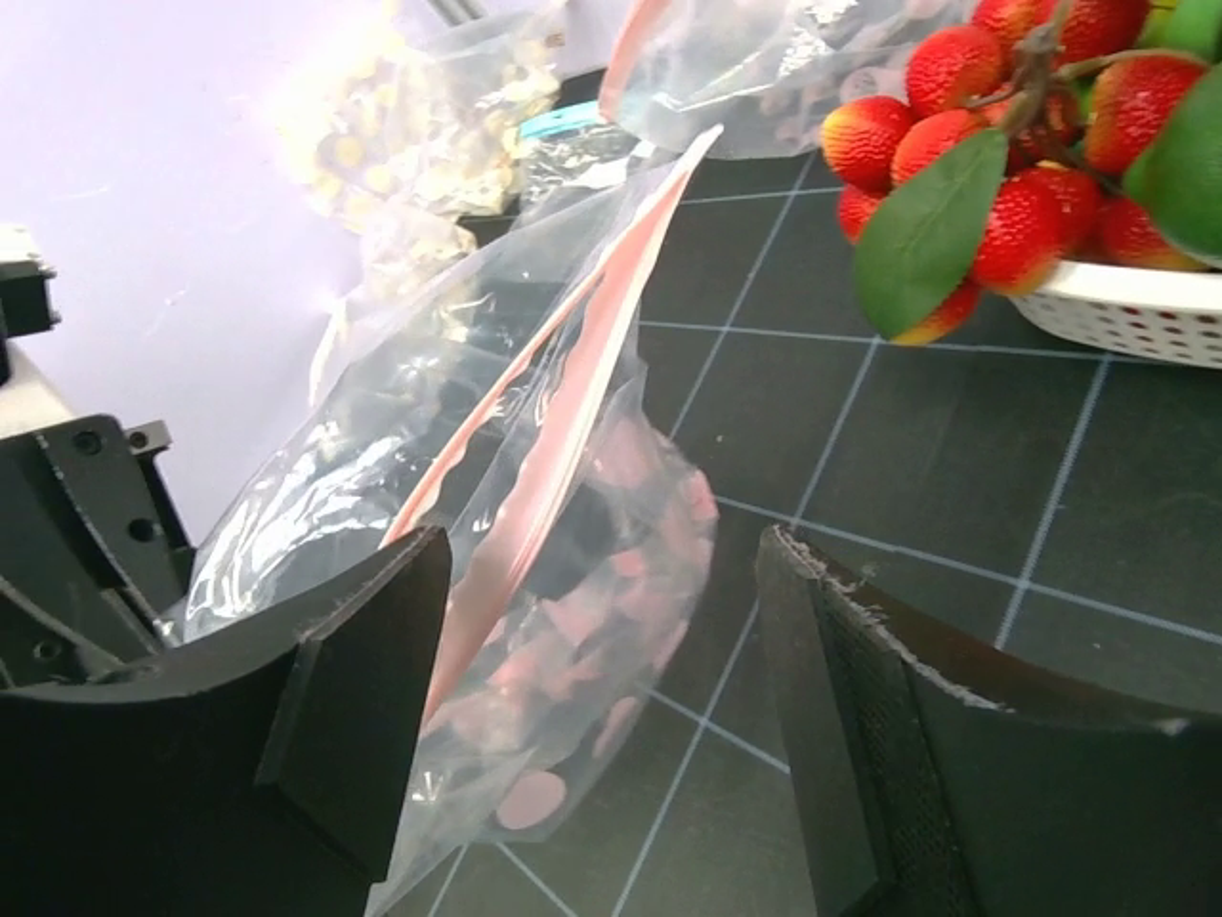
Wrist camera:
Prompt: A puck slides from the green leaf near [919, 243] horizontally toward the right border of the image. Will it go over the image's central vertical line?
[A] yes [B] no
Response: B

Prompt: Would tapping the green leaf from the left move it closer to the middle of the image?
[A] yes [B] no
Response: B

